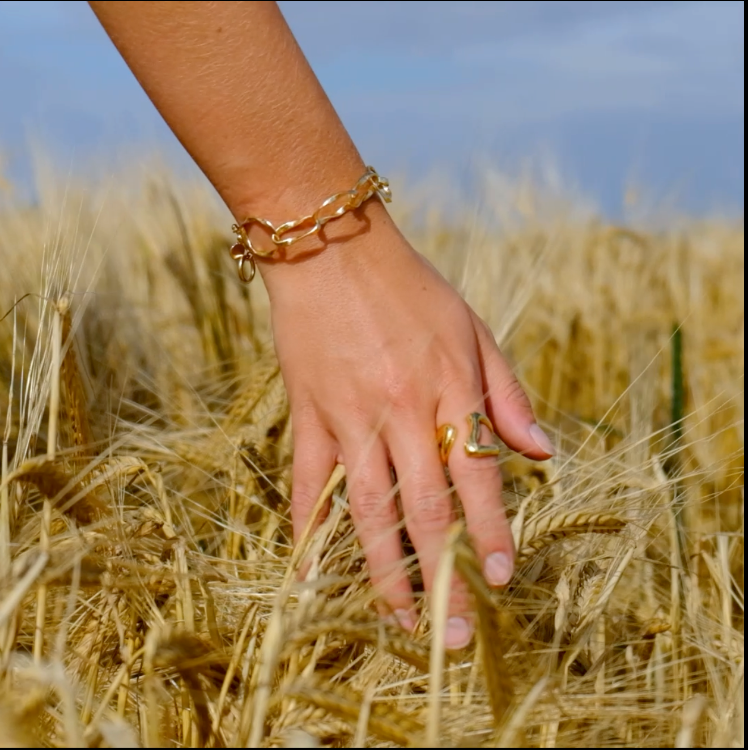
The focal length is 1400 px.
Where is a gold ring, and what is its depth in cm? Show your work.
Pixel: (471, 441)
Edge pixels: (437, 442), (495, 434)
Size in pixels = √((495 − 437)² + (442 − 434)²) = 59 px
True size ≈ 2.3 cm
Distance = focal length × true size ÷ size in pixels = 1400 × 2.3 ÷ 59 = 54.6 cm
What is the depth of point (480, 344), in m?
0.584
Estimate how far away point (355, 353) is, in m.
0.556
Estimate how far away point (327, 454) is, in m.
0.572
